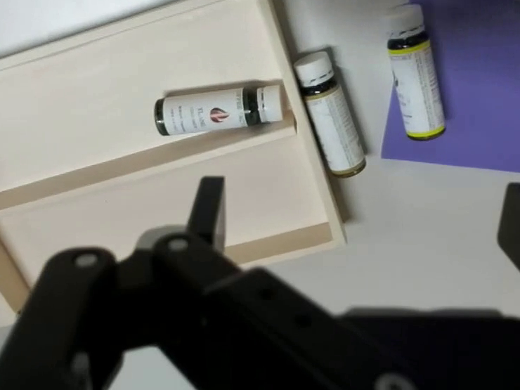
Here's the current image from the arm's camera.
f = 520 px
from the camera's view, the tan tray near x=15, y=153 is, relative to the bottle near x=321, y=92, on the left.
In this shot, the vertical image direction of the bottle with respect to the tan tray near x=15, y=153 is up.
